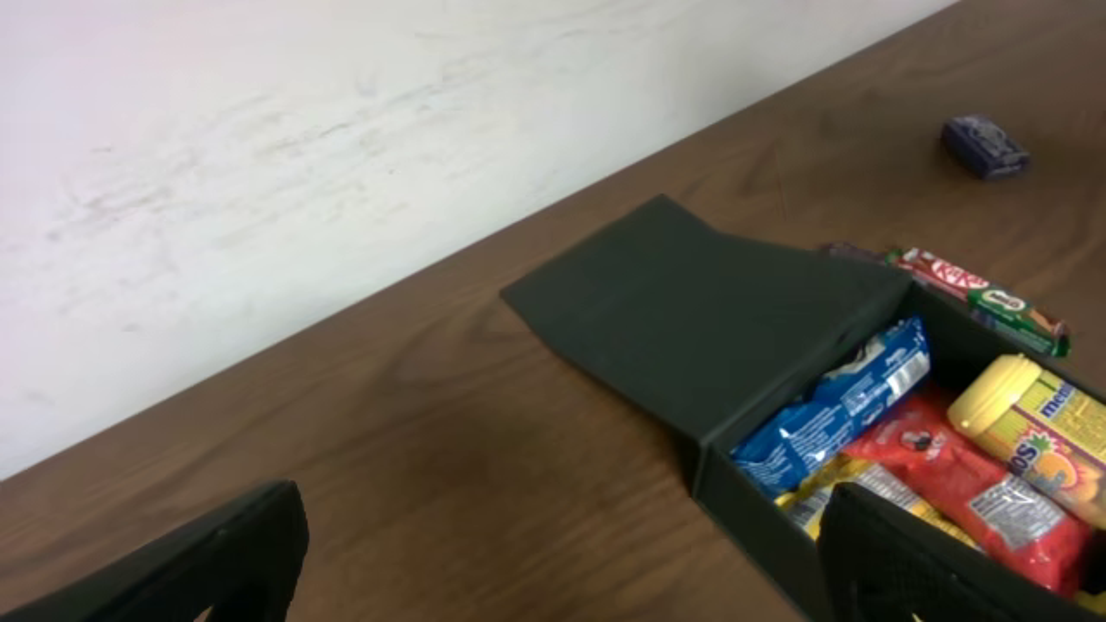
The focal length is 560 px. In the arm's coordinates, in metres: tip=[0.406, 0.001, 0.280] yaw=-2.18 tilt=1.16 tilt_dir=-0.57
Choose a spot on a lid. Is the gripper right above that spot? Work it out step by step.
Lid: pixel (1011, 372)
Spot straight below the gripper: below the image
Error right in the image ≈ 0.249 m
Error up in the image ≈ 0.147 m
Image right, in the arm's axes = (cos(yaw), sin(yaw)) = (cos(-2.18), sin(-2.18)) = (-0.572, -0.820)
Image up, in the arm's axes = (-sin(yaw), cos(yaw)) = (0.820, -0.572)
Move = error right × image right + error up × image up = 0.249 × (-0.572, -0.820) + 0.147 × (0.820, -0.572) = (-0.022, -0.288) m
Goal = tip + move = (0.406, 0.001) + (-0.022, -0.288) = (0.384, -0.287) m
Length of the move = √((-0.022)² + (-0.288)²) = 0.289 m
Lined up (within 0.02 m)? 0.289 ≥ 0.02, so no
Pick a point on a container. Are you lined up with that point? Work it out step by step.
Container: pixel (1034, 422)
Spot straight below the gripper: below the image
Error right in the image ≈ 0.245 m
Error up in the image ≈ 0.115 m
Image right, in the arm's axes = (cos(yaw), sin(yaw)) = (cos(-2.18), sin(-2.18)) = (-0.572, -0.820)
Image up, in the arm's axes = (-sin(yaw), cos(yaw)) = (0.820, -0.572)
Move = error right × image right + error up × image up = 0.245 × (-0.572, -0.820) + 0.115 × (0.820, -0.572) = (-0.046, -0.267) m
Goal = tip + move = (0.406, 0.001) + (-0.046, -0.267) = (0.360, -0.266) m
Length of the move = √((-0.046)² + (-0.267)²) = 0.271 m
Lined up (within 0.02 m)? 0.271 ≥ 0.02, so no
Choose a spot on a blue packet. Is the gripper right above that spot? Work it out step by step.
Blue packet: pixel (816, 425)
Spot straight below the gripper: below the image
Error right in the image ≈ 0.142 m
Error up in the image ≈ 0.137 m
Image right, in the arm's axes = (cos(yaw), sin(yaw)) = (cos(-2.18), sin(-2.18)) = (-0.572, -0.820)
Image up, in the arm's axes = (-sin(yaw), cos(yaw)) = (0.820, -0.572)
Move = error right × image right + error up × image up = 0.142 × (-0.572, -0.820) + 0.137 × (0.820, -0.572) = (0.031, -0.195) m
Goal = tip + move = (0.406, 0.001) + (0.031, -0.195) = (0.437, -0.194) m
Length of the move = √(0.031² + (-0.195)²) = 0.197 m
Lined up (within 0.02 m)? 0.197 ≥ 0.02, so no
